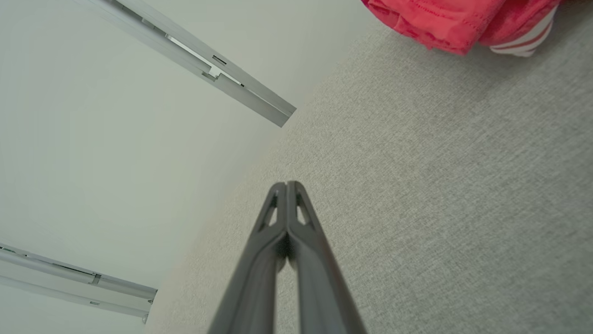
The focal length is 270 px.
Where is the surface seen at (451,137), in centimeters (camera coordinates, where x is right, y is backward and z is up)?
(10.1, -18.4, 1.9)

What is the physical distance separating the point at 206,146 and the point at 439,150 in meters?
0.717

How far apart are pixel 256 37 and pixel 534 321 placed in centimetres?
66.7

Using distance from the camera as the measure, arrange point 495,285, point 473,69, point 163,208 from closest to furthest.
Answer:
1. point 495,285
2. point 473,69
3. point 163,208

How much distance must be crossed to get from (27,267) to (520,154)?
1391 mm

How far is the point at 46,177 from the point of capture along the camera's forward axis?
784 millimetres

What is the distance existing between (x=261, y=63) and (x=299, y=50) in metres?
0.098

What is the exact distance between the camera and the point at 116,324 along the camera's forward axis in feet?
3.588

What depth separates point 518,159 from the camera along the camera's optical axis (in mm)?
149

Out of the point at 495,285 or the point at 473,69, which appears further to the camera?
the point at 473,69

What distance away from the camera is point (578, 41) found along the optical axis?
149 millimetres

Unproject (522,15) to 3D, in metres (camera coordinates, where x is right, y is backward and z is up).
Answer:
(0.116, -0.143, 0.078)

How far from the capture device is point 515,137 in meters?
0.154

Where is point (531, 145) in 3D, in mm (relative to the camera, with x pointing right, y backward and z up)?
(122, -147, 11)

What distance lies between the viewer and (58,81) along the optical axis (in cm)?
63.1

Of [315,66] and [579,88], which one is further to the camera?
[315,66]

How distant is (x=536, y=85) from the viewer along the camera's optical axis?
0.157 m

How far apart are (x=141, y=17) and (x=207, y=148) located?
366 millimetres

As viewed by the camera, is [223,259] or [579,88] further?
[223,259]

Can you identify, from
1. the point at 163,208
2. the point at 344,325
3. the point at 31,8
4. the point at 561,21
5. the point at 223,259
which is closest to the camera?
the point at 344,325

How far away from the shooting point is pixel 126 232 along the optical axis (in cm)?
96.7

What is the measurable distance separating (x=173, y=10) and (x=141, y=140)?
37.3 centimetres

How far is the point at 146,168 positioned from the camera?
2.686 feet
